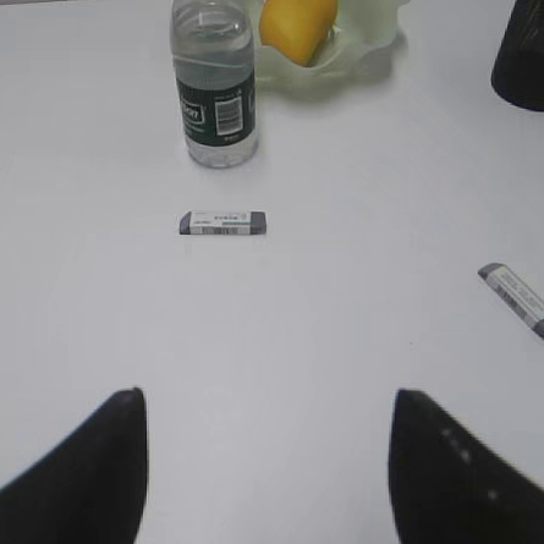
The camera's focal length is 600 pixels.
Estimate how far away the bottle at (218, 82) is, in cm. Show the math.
Physical size ≈ 5.5 cm
Edges: (178, 84), (253, 81)
Apparent size = √((253 - 178)² + (84 - 81)²) = 75 px
Distance from the camera = focal length × physical size / apparent size = 600 × 5.5 / 75 = 44.0 cm
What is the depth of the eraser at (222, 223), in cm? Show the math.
Physical size ≈ 6.4 cm
Edges: (180, 223), (265, 223)
Apparent size = 265 - 180 = 85 px
Distance from the camera = focal length × physical size / apparent size = 600 × 6.4 / 85 = 45.2 cm
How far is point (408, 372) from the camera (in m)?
0.38
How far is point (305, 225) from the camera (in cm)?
45.0
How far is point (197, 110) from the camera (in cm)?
44.1
